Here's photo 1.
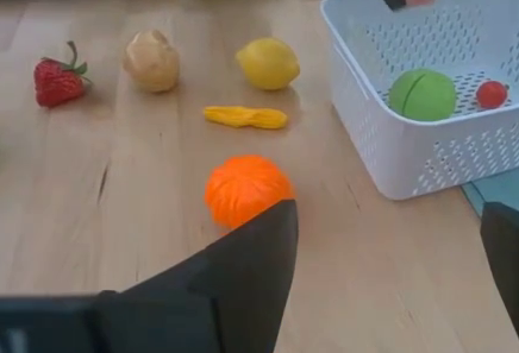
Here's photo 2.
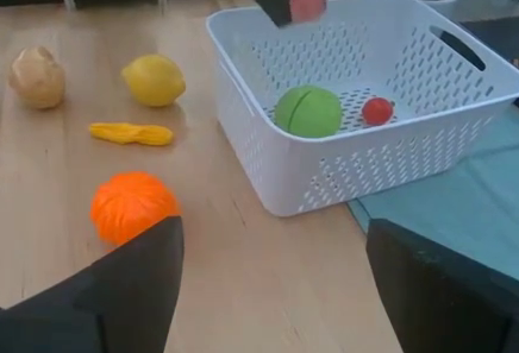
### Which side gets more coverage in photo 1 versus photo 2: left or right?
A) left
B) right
A) left

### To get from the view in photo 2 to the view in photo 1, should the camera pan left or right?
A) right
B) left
B) left

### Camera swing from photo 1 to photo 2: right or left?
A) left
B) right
B) right

